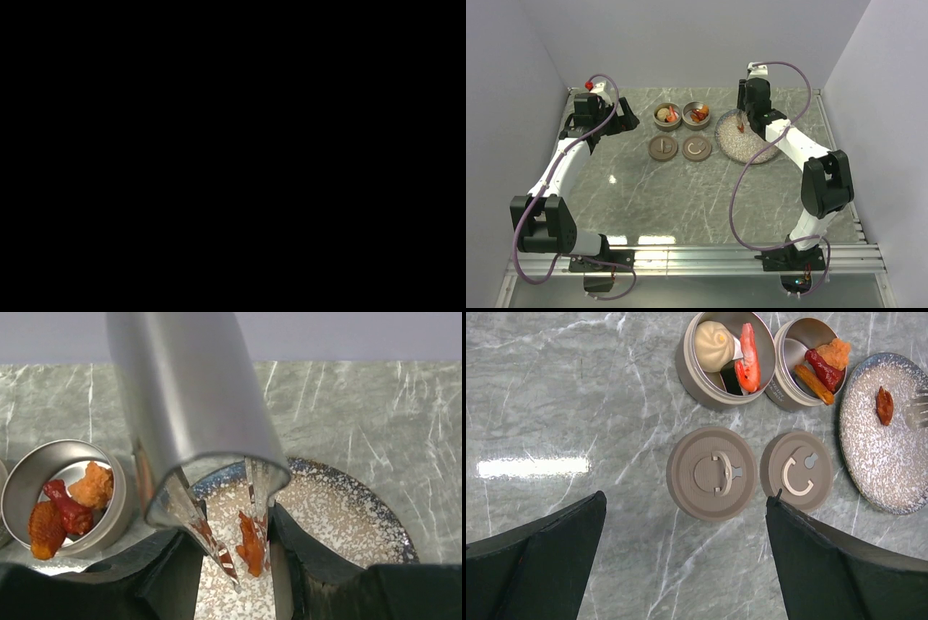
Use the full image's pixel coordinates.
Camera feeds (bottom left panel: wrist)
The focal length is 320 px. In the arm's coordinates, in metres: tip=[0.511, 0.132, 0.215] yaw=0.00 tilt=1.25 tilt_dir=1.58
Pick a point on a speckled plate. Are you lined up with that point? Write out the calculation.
Speckled plate: pixel (347, 512)
Where the gripper would land if lowered straight down: (247, 556)
Error right in the image: about 0.106 m
Error up in the image: about 0.047 m
Image right, in the arm's axes = (cos(yaw), sin(yaw)) = (cos(0.00), sin(0.00)) = (1.000, 0.000)
Image up, in the arm's axes = (-sin(yaw), cos(yaw)) = (0.000, 1.000)
Move = error right * image right + error up * image up = 0.106 * (1.000, 0.000) + 0.047 * (0.000, 1.000) = (0.106, 0.047) m
Goal = tip + move = (0.511, 0.132) + (0.106, 0.047) = (0.617, 0.179) m
Distance to move = sqrt(0.106^2 + 0.047^2) = 0.116 m
Lined up (within 0.02 m)? 0.116 >= 0.02, so no
